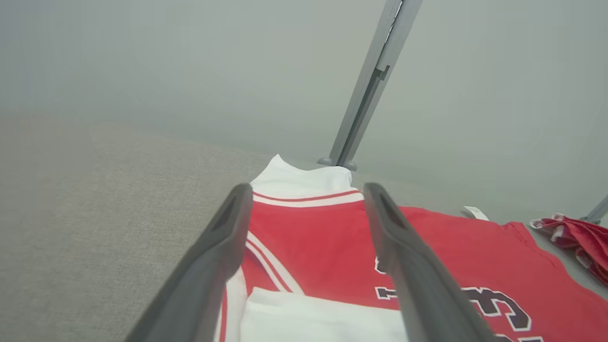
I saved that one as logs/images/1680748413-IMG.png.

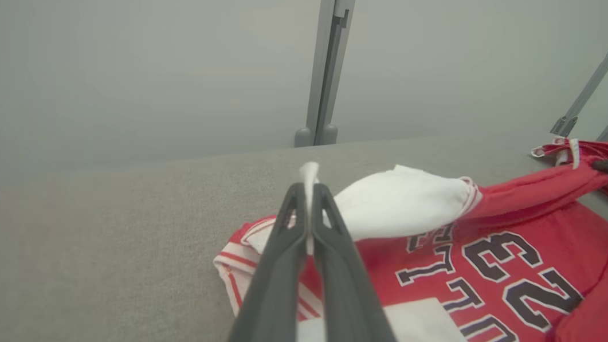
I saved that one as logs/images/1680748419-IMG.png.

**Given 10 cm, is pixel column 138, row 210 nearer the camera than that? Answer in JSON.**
{"answer": false}

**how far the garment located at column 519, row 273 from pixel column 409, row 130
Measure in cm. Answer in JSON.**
{"answer_cm": 59.7}

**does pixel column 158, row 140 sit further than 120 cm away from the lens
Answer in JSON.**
{"answer": false}

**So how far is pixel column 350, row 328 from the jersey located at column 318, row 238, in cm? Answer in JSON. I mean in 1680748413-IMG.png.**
{"answer_cm": 9.1}

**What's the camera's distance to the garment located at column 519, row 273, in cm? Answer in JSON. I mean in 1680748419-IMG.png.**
{"answer_cm": 23.3}

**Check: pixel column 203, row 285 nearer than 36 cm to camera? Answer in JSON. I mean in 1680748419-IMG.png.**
{"answer": true}

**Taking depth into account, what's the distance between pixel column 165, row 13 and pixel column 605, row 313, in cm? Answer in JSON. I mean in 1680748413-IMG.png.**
{"answer_cm": 79.4}

